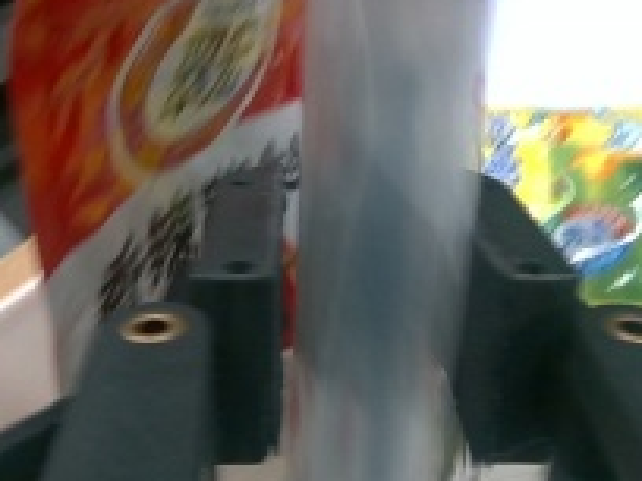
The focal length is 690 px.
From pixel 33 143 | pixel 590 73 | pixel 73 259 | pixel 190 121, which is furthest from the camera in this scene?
pixel 590 73

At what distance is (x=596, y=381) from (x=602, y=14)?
46.9 centimetres

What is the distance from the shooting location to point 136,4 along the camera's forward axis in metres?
0.150

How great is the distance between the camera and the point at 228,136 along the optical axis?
0.731 feet

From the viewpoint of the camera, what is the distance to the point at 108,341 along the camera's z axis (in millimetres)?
74

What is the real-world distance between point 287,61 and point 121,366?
0.182m

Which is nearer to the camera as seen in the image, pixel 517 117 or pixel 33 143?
pixel 33 143

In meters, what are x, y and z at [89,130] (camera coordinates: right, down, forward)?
(-0.052, -0.025, 0.155)

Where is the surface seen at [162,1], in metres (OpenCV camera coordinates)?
(-0.037, -0.055, 0.157)

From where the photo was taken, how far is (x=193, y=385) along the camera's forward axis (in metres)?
0.067

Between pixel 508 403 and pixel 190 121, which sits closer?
pixel 508 403

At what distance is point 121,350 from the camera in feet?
0.237

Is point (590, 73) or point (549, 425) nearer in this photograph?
point (549, 425)

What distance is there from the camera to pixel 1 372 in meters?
0.218

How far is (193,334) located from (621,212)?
26.9 cm

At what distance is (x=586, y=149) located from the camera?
32.5 centimetres

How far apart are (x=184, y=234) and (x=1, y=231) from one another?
59.39 inches

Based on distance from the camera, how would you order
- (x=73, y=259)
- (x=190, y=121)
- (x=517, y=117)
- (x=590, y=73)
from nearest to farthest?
(x=73, y=259)
(x=190, y=121)
(x=517, y=117)
(x=590, y=73)

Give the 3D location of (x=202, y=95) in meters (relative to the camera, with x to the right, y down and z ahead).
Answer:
(-0.034, -0.042, 0.200)

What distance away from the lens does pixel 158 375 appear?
68mm

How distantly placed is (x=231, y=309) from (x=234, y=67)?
0.458 ft

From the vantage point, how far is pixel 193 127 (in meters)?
0.202

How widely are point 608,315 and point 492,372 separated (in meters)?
0.015
